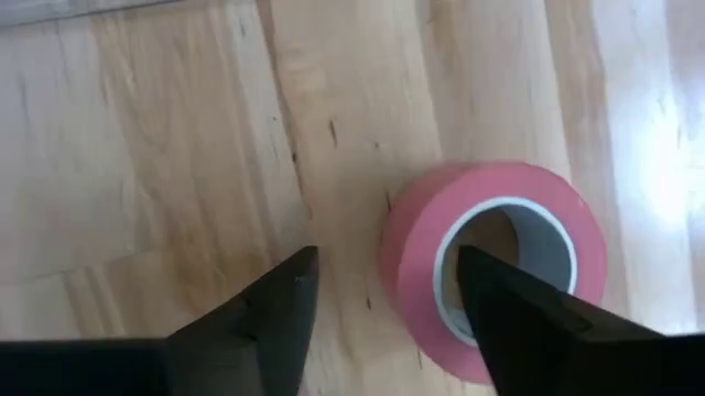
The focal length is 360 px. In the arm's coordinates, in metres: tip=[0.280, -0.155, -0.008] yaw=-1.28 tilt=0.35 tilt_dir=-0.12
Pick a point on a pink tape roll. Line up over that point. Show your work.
Pink tape roll: pixel (416, 259)
Going straight down, the gripper lands at: (389, 260)
Error right in the image ~ 0.001 m
Error up in the image ~ 0.005 m
Image right, in the arm's axes = (cos(yaw), sin(yaw)) = (cos(-1.28), sin(-1.28)) = (0.287, -0.958)
Image up, in the arm's axes = (-sin(yaw), cos(yaw)) = (0.958, 0.287)
Move = error right * image right + error up * image up = 0.001 * (0.287, -0.958) + 0.005 * (0.958, 0.287) = (0.005, 0.000) m
Target = tip + move = (0.280, -0.155) + (0.005, 0.000) = (0.285, -0.155) m
Distance to move = sqrt(0.005**2 + 0.000**2) = 0.005 m
Lined up before the move (within 0.02 m)? 0.005 < 0.02, so yes
